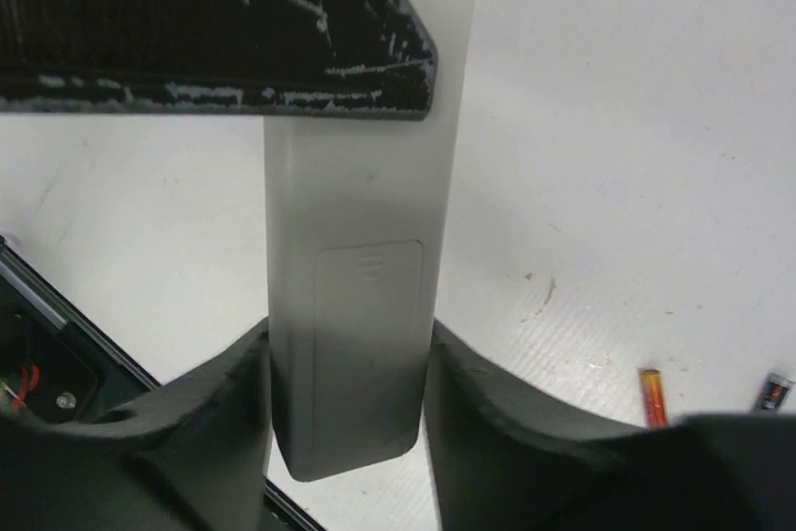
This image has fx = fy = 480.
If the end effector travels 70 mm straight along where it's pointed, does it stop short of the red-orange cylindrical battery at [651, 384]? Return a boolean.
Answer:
False
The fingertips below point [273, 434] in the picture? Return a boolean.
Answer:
False.
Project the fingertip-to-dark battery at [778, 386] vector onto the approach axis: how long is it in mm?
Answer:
About 41 mm.
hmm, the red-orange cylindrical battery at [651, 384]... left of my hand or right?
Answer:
Easy: right.
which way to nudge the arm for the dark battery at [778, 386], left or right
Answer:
From what I can see, right.
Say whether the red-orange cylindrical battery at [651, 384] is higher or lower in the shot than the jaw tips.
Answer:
In the shot, the red-orange cylindrical battery at [651, 384] appears lower than the jaw tips.
